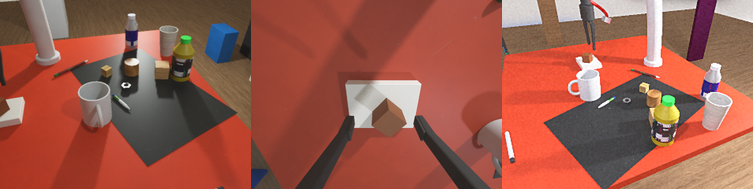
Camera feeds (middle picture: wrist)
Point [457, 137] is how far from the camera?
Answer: Approximately 0.249 m.
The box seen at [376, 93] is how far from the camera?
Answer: Approximately 0.179 m.
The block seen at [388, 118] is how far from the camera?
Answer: Approximately 0.154 m.
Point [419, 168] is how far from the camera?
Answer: Approximately 0.299 m.
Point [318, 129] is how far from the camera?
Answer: Approximately 0.239 m.
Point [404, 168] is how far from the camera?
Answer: Approximately 0.299 m.
